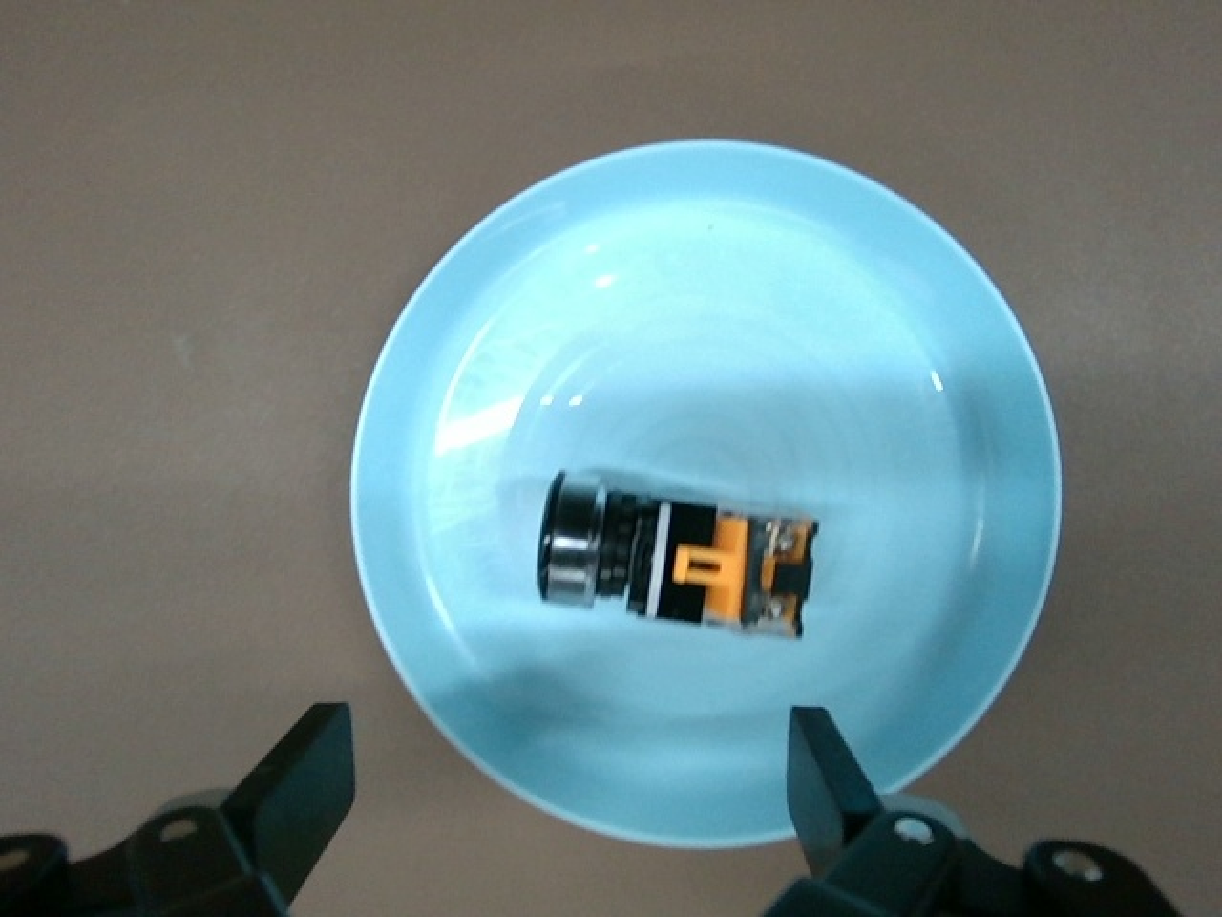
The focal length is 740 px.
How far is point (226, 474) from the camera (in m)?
0.218
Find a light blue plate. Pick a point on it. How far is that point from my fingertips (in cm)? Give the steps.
Where the fingertips would meet: at (570, 746), depth: about 16.4 cm
Light blue plate: at (728, 319), depth: about 20.6 cm
Forward = object depth - fingertip depth = 20.6 - 16.4 = 4.2 cm
Right of the fingertips: about 4.1 cm
Down from the fingertips: about -10.3 cm
Straight-line distance = sqrt(forward^2 + right^2 + down^2) = sqrt(4.2^2 + 4.1^2 + (-10.3)^2) = 11.9 cm
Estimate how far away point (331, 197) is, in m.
0.213
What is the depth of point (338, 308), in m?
0.214
